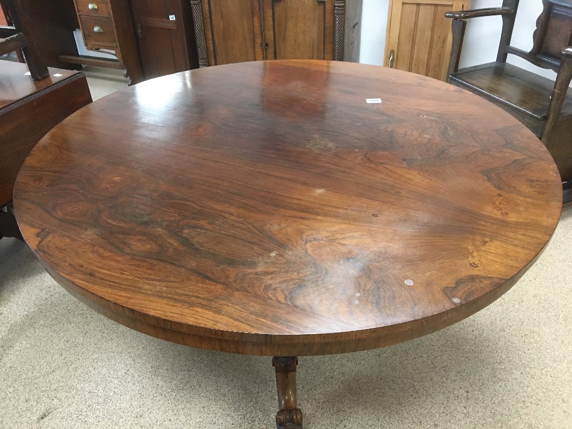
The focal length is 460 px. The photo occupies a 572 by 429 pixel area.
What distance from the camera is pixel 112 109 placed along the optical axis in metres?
1.30

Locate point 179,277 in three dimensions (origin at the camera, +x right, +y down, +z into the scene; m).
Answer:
(-0.17, 0.10, 0.74)

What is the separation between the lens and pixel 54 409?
122 cm

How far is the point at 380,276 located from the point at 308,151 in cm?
44

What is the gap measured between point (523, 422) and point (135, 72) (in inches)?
111

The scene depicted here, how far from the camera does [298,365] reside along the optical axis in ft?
4.32

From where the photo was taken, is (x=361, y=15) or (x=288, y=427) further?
(x=361, y=15)

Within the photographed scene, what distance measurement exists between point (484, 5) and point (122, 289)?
235 centimetres

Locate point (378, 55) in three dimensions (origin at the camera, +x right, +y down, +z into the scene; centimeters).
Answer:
(57, -98, 284)

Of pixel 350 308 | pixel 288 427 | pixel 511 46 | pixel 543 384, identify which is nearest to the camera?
pixel 350 308

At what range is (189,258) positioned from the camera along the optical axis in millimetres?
777

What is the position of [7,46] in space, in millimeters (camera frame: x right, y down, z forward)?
(-933, -562, 1547)

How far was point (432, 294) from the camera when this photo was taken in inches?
27.5

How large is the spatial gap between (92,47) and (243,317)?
291 centimetres

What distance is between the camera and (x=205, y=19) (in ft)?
8.60

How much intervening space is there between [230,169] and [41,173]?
1.36ft

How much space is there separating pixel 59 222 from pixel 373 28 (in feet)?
7.88

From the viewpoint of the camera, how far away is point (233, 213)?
882 mm

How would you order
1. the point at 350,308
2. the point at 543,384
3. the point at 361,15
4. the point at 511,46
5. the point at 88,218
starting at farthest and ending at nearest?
the point at 361,15
the point at 511,46
the point at 543,384
the point at 88,218
the point at 350,308

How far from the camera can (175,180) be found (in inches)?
38.9

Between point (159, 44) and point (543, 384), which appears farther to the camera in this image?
point (159, 44)

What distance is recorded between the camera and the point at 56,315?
4.93 feet

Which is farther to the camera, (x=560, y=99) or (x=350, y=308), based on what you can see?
(x=560, y=99)
